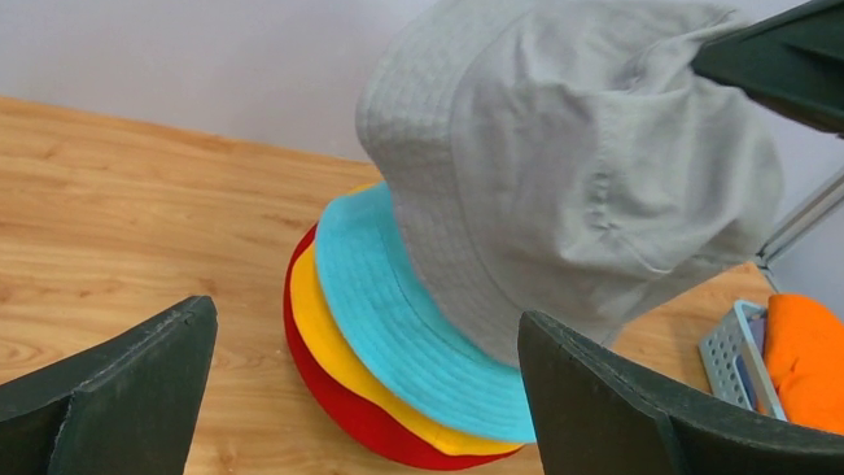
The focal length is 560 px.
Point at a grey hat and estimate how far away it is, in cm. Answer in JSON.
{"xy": [578, 165], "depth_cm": 22.6}
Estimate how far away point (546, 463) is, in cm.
12.4
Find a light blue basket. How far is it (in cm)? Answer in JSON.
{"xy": [731, 352], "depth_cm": 64.2}
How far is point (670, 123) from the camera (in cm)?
23.1
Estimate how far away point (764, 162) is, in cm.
23.2
